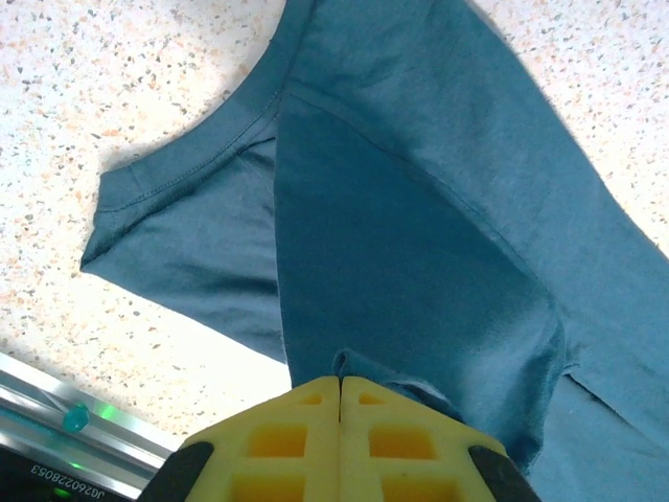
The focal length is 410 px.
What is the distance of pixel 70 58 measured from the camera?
0.648ft

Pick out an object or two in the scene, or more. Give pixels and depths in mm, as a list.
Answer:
- green light (75, 418): 250 mm
- metal rail (63, 445): 254 mm
- blue shirt (418, 209): 243 mm
- ribbed collar (199, 157): 219 mm

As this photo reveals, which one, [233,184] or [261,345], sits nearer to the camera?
[233,184]

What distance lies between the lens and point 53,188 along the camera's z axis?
21.0cm

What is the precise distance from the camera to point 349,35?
21.7 cm

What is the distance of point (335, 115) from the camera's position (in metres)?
0.229

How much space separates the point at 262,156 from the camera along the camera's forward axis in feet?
0.729

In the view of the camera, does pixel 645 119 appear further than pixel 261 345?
Yes

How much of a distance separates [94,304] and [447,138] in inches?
8.88

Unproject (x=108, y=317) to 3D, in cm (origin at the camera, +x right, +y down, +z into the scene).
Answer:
(-12.9, 3.8, 23.1)

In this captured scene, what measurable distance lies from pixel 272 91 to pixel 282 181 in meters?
0.048

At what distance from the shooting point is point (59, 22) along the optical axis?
193 millimetres

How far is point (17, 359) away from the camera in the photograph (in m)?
0.227

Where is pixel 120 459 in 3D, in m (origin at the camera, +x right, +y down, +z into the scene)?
(-0.141, 0.138, 0.266)

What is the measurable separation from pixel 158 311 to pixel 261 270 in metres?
0.064

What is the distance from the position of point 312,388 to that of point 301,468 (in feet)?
0.082

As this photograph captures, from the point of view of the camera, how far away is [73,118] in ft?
0.670

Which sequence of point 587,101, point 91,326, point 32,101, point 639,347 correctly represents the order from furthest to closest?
1. point 639,347
2. point 587,101
3. point 91,326
4. point 32,101
